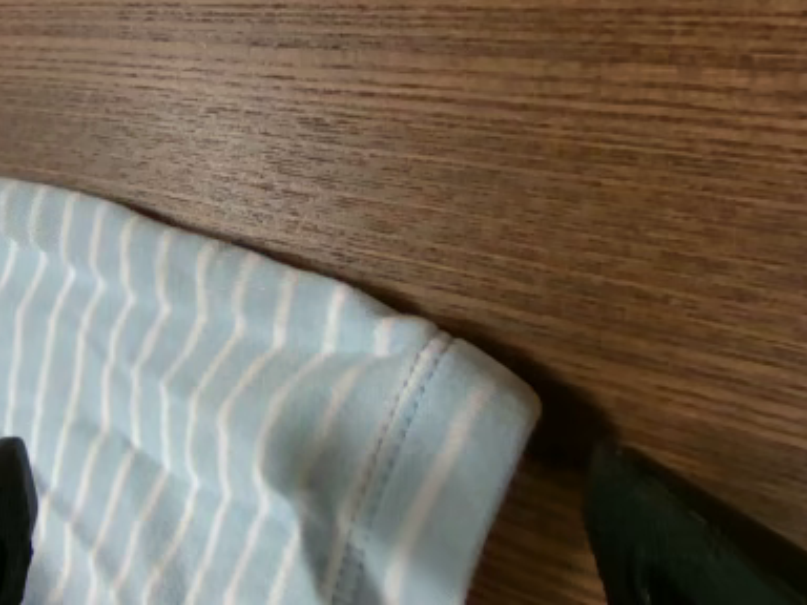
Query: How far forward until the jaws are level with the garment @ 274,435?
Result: ~3.5 centimetres
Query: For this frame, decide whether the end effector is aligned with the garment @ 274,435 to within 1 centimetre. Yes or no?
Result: No
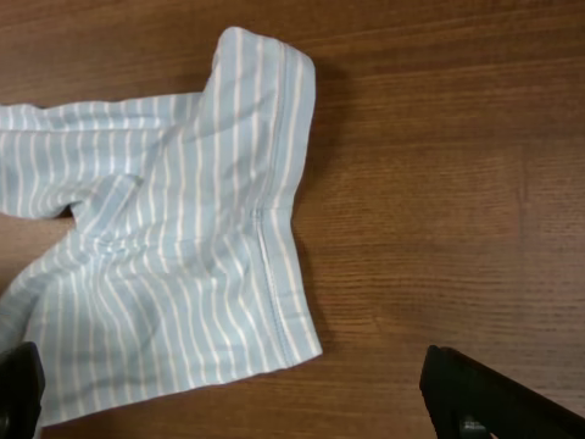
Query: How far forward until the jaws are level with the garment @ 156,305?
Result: ~12.8 centimetres
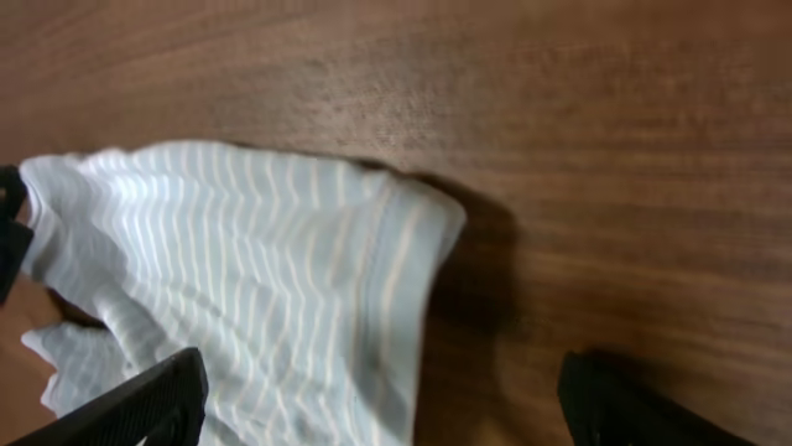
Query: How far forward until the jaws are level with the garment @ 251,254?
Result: ~6.3 centimetres
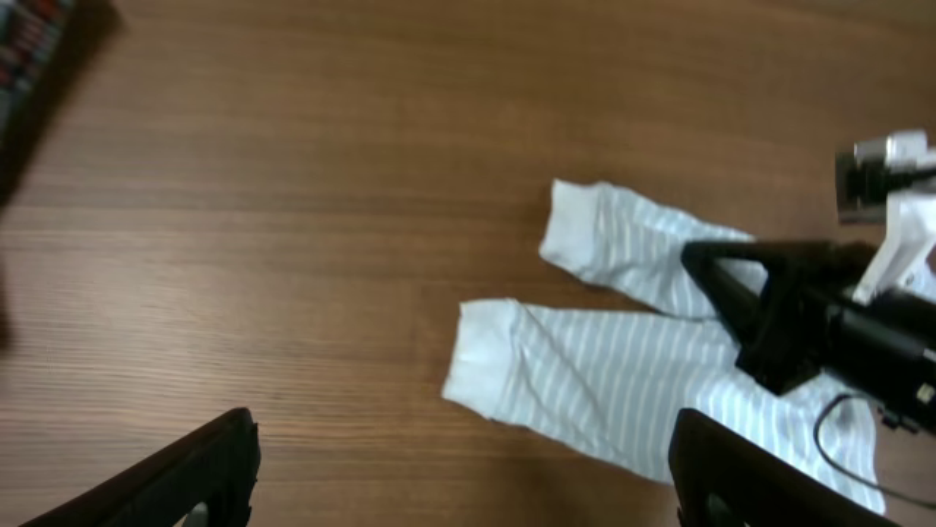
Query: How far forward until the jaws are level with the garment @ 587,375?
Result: ~17.4 centimetres
